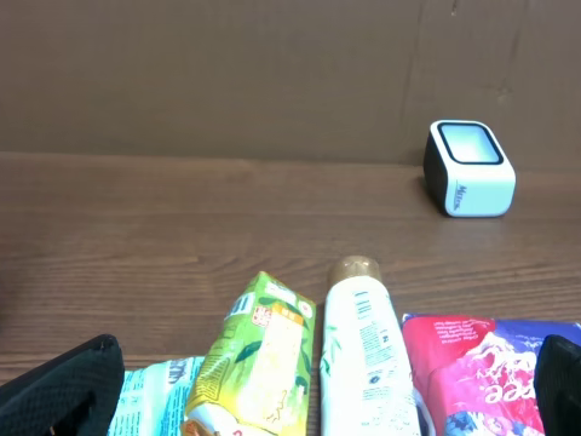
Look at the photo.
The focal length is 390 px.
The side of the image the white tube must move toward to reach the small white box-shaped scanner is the right.
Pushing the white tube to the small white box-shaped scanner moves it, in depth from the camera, farther
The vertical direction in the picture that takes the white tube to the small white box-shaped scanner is up.
